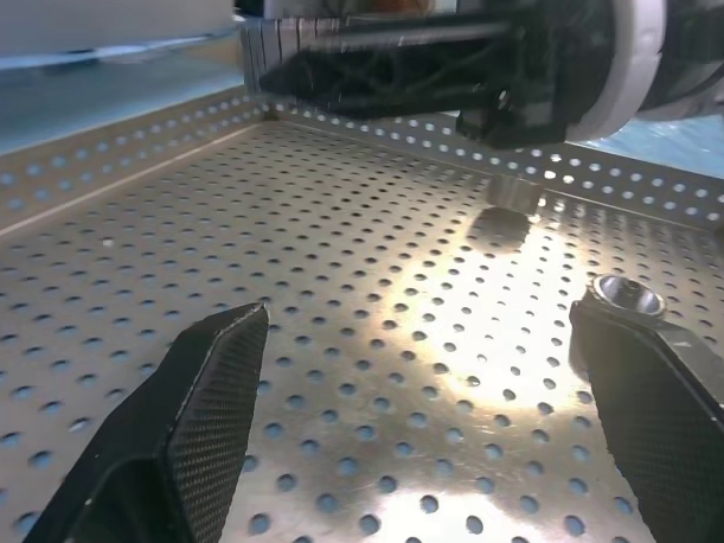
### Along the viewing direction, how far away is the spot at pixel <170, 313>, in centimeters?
About 21.5 cm

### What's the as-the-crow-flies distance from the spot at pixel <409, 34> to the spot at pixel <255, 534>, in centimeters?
About 14.8 cm

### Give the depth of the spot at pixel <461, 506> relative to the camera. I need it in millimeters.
About 152 mm

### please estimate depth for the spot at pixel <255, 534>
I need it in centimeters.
About 13.9 cm

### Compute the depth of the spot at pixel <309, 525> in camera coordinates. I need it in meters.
About 0.142 m

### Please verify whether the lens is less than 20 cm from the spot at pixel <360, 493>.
Yes

